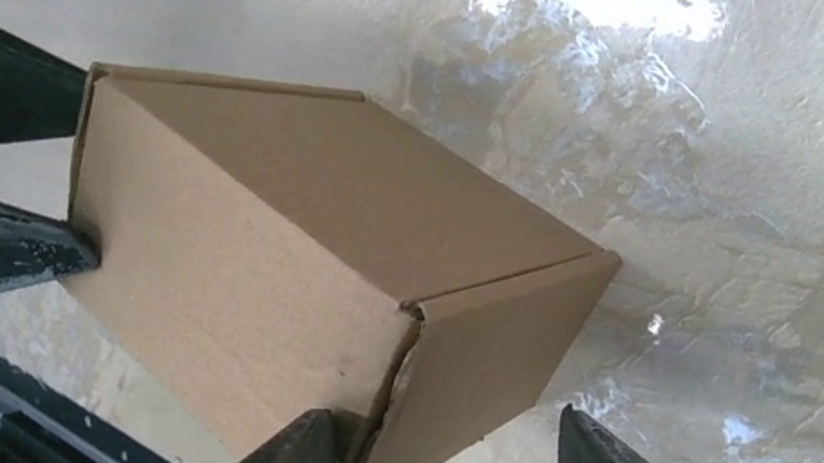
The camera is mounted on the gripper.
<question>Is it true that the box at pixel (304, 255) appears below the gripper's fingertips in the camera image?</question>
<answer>No.</answer>
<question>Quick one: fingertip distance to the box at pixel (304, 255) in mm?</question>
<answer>45 mm.</answer>
